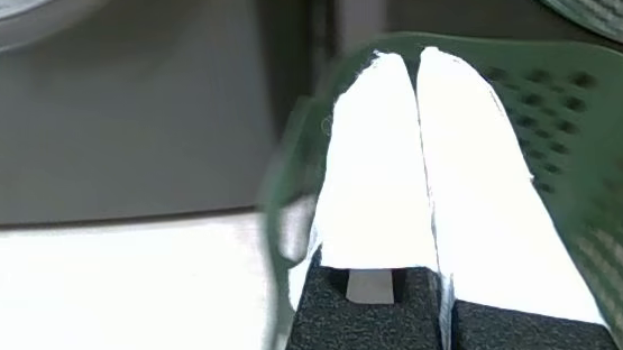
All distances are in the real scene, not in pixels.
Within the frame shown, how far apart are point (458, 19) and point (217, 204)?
1.273ft

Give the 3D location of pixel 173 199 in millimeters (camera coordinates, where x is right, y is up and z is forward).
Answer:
(-157, -25, 852)

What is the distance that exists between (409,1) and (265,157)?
27.3 cm

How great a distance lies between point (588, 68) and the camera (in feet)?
2.030

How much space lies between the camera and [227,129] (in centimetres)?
76.1

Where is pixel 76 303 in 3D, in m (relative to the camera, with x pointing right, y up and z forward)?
(-0.257, -0.139, 0.833)

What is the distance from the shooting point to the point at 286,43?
682 mm

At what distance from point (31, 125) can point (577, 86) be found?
0.528m

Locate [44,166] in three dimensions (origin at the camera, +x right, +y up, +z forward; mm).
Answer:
(-283, 11, 790)

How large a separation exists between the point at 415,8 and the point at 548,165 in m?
0.230

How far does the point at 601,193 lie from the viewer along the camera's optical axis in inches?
26.87

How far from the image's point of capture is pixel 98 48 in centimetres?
66.1

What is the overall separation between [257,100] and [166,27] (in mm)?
126

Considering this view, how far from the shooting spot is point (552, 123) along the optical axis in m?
0.676

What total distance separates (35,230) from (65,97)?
24.6 cm

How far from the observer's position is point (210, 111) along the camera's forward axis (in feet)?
2.418

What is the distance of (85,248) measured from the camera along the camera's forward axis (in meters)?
0.874

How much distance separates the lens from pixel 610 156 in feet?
2.159
